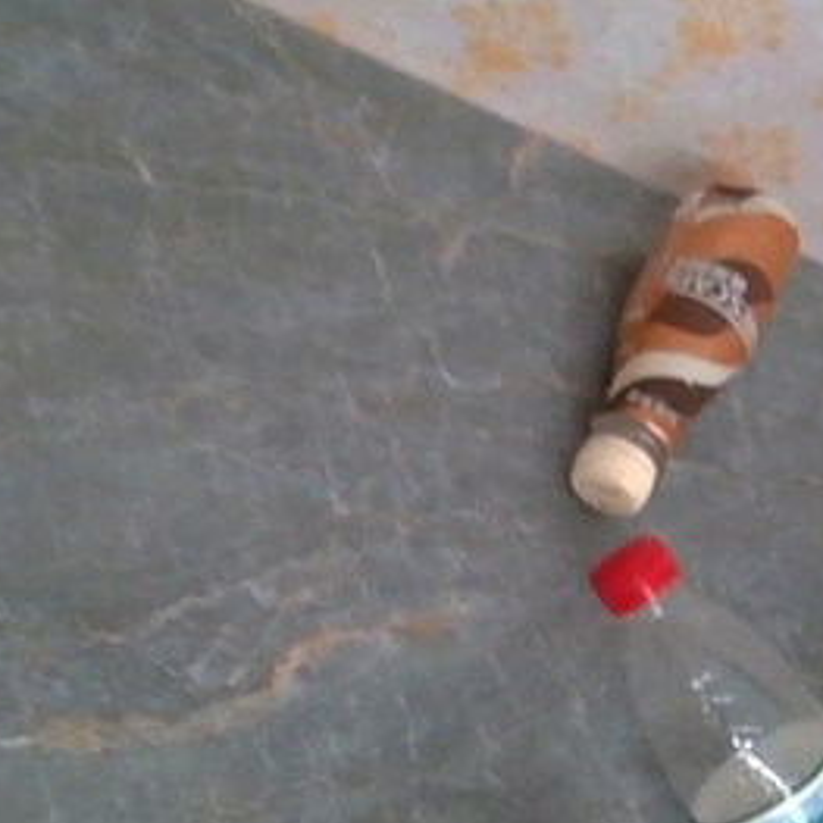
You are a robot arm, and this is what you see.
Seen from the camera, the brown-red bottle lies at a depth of 20.3 inches.
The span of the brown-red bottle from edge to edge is 2.1 inches.
